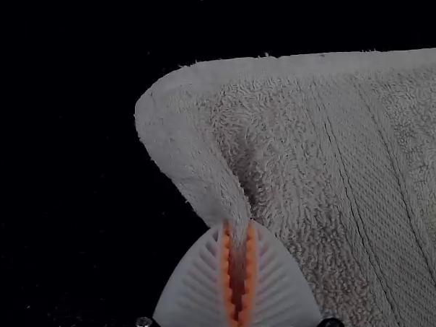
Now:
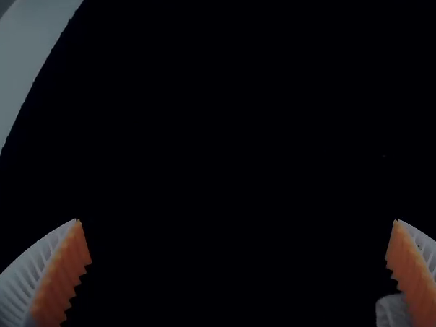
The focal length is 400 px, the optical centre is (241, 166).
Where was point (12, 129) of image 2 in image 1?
out of view
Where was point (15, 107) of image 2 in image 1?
out of view
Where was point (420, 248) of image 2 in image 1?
on the gripper
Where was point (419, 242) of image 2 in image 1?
on the gripper
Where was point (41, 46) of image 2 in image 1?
out of view
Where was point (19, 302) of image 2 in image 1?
on the gripper
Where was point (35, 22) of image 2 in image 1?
out of view
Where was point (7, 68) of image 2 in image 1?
out of view
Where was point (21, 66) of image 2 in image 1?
out of view
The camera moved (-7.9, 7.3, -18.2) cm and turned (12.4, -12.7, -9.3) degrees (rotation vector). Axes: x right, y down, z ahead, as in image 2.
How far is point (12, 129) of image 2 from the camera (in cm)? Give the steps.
In image 1: out of view, so can't triangulate
Depth by eye ≈ 31.9 cm
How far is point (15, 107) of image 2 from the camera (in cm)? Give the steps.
In image 1: out of view, so can't triangulate
Depth by eye ≈ 36.3 cm
